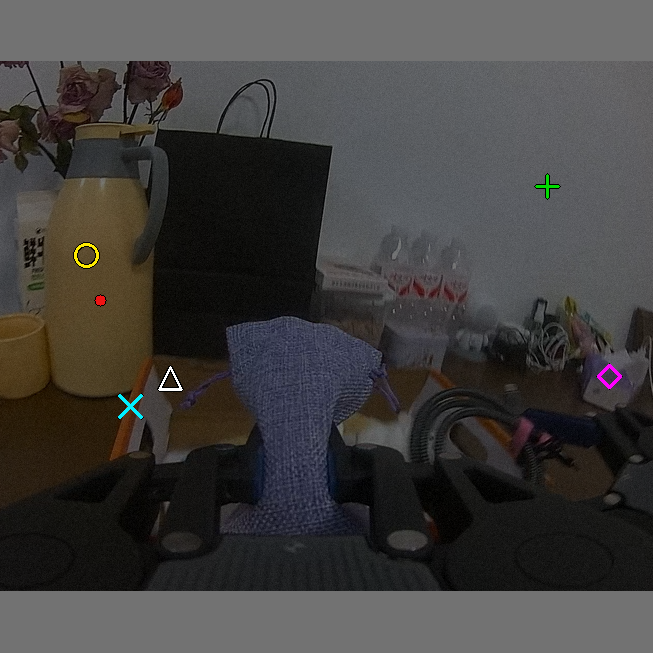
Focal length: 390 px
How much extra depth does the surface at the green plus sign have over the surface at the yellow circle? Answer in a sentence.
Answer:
The difference in camera distance, the surface at the green plus sign minus the surface at the yellow circle, is 15.4 inches.
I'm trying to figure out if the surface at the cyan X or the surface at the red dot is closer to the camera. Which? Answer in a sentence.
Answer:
Between the surface at the cyan X and the surface at the red dot, the one that comes first in depth is the surface at the cyan X.
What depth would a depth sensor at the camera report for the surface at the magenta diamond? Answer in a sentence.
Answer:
The range from the camera to the surface at the magenta diamond is 23.2 inches.
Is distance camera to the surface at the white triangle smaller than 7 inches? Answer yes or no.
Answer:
no
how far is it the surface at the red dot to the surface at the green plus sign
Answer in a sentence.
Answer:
The segment joining the surface at the red dot and the surface at the green plus sign has a length of 35.0 inches.
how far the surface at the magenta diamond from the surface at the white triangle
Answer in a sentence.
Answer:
The surface at the magenta diamond and the surface at the white triangle are 29.2 inches apart.
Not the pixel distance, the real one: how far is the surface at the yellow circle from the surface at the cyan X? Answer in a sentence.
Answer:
The real-world distance between the surface at the yellow circle and the surface at the cyan X is approximately 7.3 inches.
